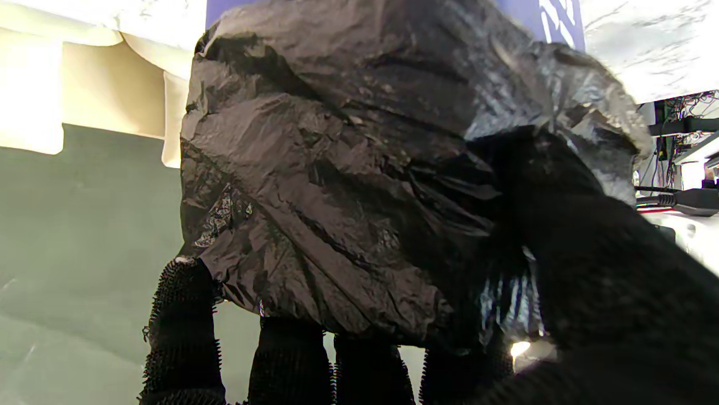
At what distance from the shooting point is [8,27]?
400 mm

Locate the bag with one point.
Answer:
[358,175]

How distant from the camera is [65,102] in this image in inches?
17.18

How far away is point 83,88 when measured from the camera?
1.483ft

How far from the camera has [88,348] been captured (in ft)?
1.443

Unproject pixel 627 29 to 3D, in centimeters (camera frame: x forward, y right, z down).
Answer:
(41.7, 33.3, -21.5)

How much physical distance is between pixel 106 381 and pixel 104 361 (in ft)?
0.090

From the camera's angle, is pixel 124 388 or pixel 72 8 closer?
pixel 72 8

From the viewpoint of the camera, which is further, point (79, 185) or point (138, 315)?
point (138, 315)

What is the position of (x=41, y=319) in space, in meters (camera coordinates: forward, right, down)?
(0.407, -0.376, 0.138)

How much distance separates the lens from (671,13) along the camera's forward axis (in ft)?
1.262

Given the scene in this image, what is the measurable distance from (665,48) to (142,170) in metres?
0.765

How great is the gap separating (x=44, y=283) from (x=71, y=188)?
11.8cm

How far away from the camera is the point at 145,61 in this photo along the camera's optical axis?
1.685 feet

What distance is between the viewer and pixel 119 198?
1.564 feet

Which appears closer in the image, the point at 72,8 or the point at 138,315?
the point at 72,8

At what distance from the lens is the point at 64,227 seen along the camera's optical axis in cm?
42.9

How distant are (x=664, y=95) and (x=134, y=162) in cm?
99.1
